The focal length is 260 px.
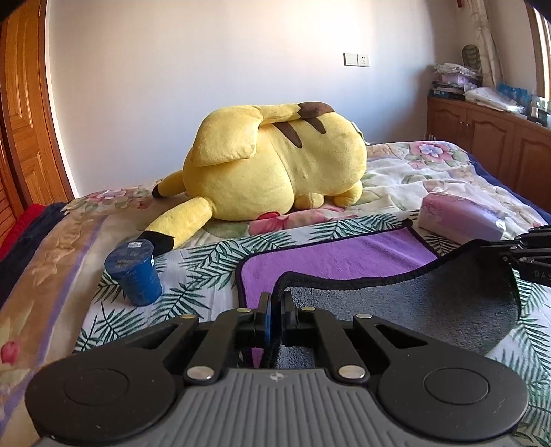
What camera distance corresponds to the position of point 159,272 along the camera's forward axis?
0.338m

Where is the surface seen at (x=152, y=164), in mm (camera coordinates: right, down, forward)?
(-751, -441, 1356)

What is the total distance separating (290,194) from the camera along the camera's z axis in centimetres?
48.6

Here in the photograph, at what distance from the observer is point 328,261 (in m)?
0.334

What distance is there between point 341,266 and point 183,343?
271 millimetres

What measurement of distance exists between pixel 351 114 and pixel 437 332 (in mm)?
1532

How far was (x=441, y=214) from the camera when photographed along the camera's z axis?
352 millimetres

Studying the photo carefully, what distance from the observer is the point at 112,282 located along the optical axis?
0.315 metres

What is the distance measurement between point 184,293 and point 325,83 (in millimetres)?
1437

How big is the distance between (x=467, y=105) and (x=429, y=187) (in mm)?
1098

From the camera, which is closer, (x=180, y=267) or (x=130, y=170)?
(x=180, y=267)

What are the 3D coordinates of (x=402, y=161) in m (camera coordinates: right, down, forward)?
(0.395, -0.246, 0.725)

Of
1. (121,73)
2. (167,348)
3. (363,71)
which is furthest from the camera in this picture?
(363,71)

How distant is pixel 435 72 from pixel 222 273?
1871 mm

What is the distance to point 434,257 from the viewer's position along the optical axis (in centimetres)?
31.7

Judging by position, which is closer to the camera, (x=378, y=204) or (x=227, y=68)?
(x=378, y=204)

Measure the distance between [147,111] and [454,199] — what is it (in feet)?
4.840

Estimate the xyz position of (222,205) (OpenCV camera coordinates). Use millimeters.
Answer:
(-98, -59, 443)

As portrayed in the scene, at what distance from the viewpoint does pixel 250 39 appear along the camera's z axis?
3.545 ft

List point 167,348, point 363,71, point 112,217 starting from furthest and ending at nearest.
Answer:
point 363,71 → point 112,217 → point 167,348

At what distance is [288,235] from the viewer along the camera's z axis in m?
0.400

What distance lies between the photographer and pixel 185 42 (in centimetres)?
101.7

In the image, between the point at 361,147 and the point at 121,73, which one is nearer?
the point at 361,147
